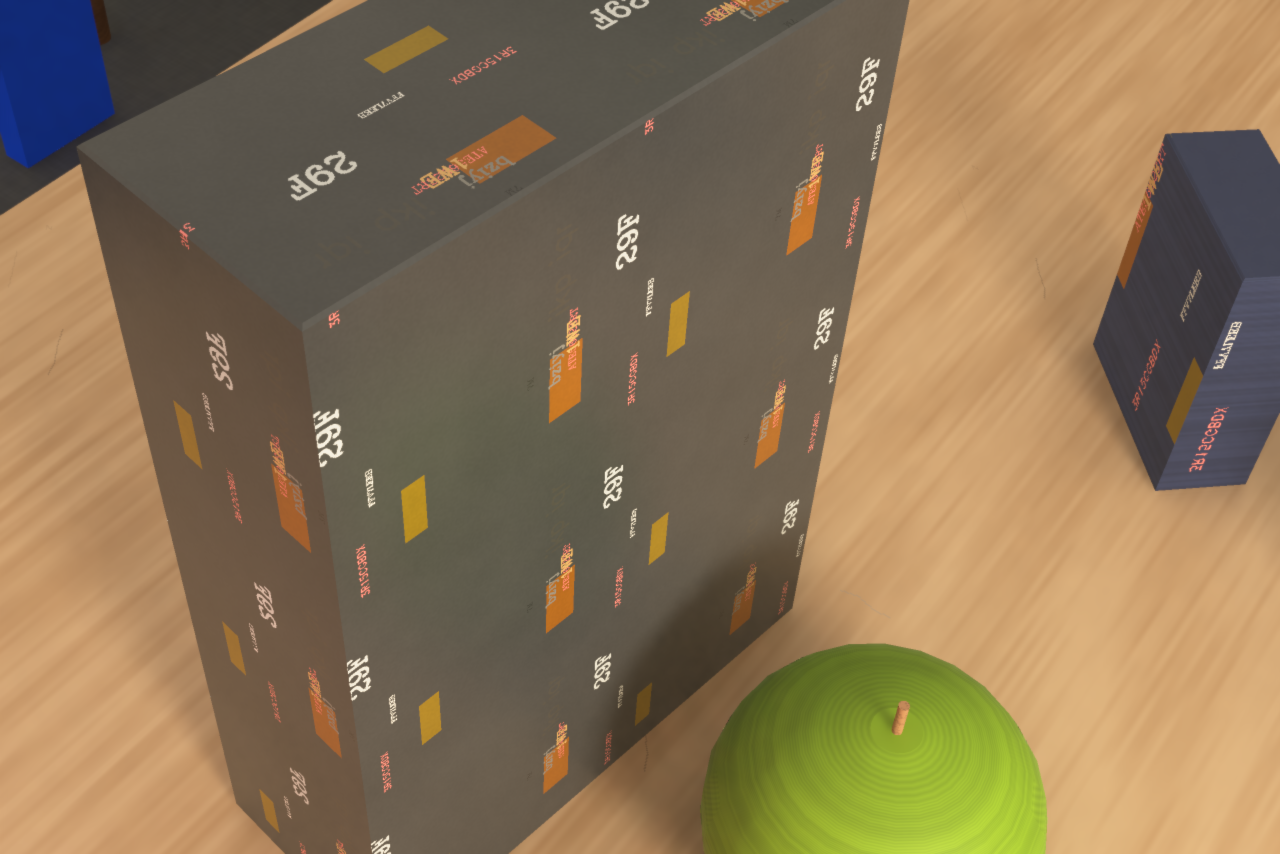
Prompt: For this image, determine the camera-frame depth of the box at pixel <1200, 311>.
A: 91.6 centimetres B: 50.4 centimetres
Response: B

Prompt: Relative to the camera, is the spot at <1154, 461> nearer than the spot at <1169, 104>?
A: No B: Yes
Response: B

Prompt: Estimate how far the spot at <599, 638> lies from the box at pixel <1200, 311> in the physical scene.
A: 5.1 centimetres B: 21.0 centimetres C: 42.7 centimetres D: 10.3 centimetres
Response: B

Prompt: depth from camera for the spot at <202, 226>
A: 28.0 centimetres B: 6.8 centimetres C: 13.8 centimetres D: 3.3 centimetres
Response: A

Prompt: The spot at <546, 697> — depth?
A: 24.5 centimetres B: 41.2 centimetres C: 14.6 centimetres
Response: B

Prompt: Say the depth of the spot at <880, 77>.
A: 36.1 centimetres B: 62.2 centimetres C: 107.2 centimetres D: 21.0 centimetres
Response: A

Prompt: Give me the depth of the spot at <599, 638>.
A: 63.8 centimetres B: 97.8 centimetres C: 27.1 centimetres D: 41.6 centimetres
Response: D

